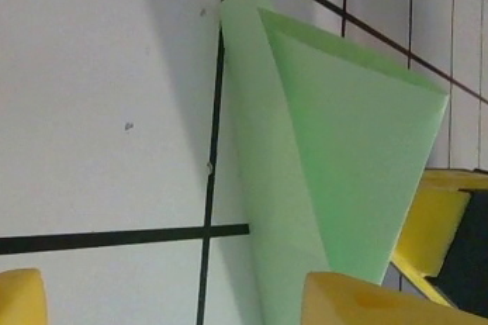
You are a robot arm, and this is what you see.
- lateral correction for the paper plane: Right by 5 centimetres
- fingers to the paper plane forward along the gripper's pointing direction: 7 centimetres
